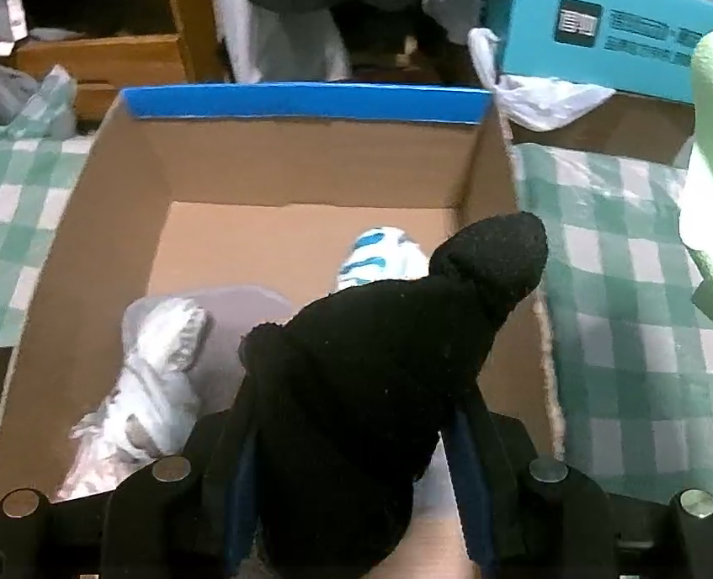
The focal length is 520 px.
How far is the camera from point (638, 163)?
36.6cm

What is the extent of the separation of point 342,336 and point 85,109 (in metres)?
0.928

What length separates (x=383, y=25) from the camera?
0.802m

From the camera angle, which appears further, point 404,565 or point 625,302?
point 625,302

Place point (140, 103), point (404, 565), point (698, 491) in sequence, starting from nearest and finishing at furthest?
point (698, 491), point (404, 565), point (140, 103)

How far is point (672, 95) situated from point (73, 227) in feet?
2.030

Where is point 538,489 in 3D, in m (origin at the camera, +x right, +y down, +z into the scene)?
(0.029, 0.032, 0.074)

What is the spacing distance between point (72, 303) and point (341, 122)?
18.2 cm

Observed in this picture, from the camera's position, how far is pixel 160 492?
0.073 metres

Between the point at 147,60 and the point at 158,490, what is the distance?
80.9 centimetres

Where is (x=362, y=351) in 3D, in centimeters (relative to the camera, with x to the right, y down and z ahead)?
(0.1, 1.2, 9.6)

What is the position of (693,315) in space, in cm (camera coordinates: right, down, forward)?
(25.1, 2.5, 32.8)

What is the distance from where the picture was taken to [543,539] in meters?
0.070

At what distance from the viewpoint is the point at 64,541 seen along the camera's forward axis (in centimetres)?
6.5

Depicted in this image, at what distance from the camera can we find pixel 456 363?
10.0 cm

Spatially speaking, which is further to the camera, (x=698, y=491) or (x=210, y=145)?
(x=210, y=145)

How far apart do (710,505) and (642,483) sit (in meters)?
0.252

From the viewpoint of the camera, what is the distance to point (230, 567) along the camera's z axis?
0.224ft

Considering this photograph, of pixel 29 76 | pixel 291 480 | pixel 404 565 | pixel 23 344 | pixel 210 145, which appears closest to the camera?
pixel 291 480

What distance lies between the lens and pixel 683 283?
1.109 feet

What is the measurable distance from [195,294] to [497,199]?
189mm

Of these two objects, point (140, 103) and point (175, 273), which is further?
point (175, 273)

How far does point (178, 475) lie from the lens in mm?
78
